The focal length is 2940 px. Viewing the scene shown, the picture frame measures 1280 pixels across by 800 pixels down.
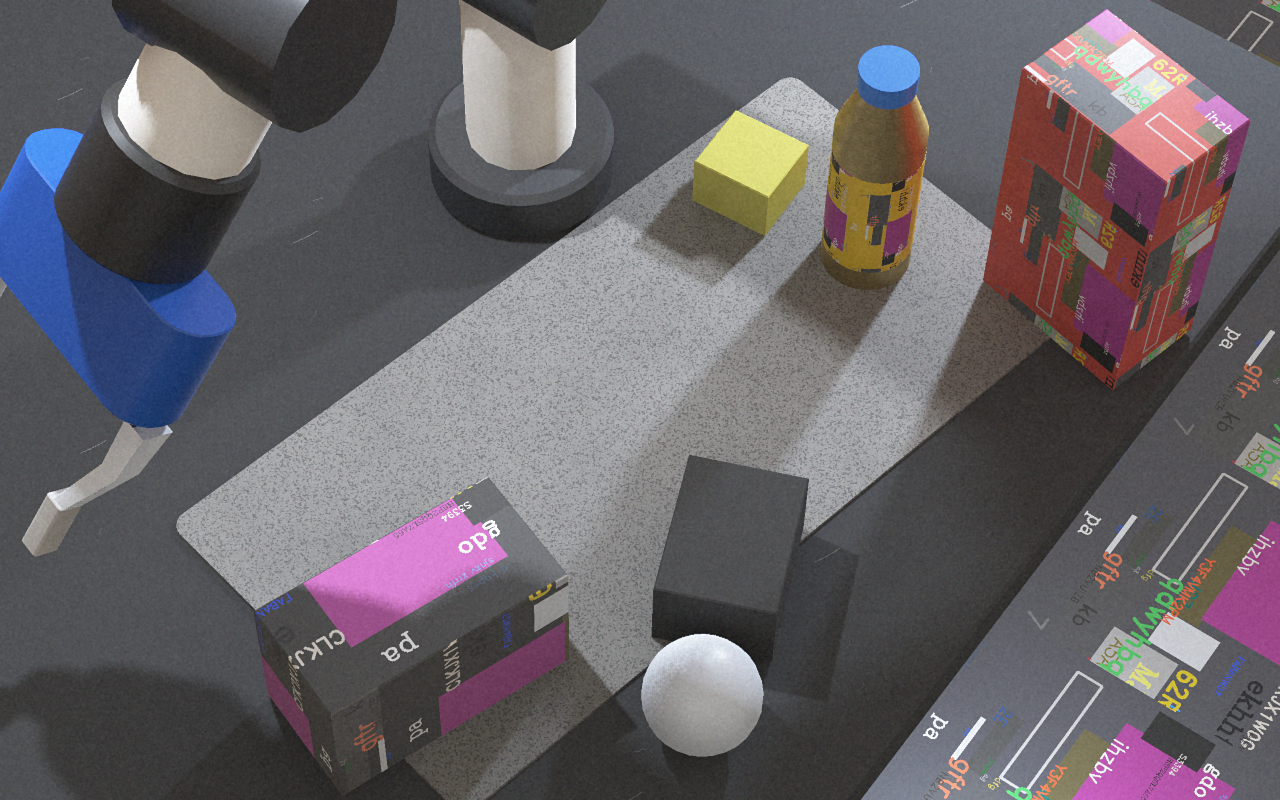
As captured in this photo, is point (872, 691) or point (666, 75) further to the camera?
point (666, 75)

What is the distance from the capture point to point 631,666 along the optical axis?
140.5cm

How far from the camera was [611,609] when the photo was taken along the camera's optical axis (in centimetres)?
142.3

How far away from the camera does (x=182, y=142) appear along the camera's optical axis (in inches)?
45.22

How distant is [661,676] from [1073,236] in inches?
12.14

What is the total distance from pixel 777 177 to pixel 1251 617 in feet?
2.944

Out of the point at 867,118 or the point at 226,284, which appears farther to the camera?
the point at 226,284

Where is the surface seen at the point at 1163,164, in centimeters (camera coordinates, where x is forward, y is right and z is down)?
(137.0, 24.4, -11.0)

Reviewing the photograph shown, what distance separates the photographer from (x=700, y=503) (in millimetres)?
1405

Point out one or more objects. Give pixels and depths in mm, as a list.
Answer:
- box (1112, 197): 1405 mm
- ball (702, 695): 1338 mm

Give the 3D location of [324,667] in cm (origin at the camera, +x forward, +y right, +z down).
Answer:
(131.3, -14.1, 12.0)

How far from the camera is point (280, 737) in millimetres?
1383

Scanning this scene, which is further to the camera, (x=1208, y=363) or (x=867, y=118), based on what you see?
(x=1208, y=363)

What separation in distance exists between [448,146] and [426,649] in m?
0.333

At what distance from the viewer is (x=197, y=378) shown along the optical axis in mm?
1209

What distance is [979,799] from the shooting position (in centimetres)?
219.1

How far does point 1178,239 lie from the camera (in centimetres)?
142.4

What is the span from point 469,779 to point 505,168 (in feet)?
1.122
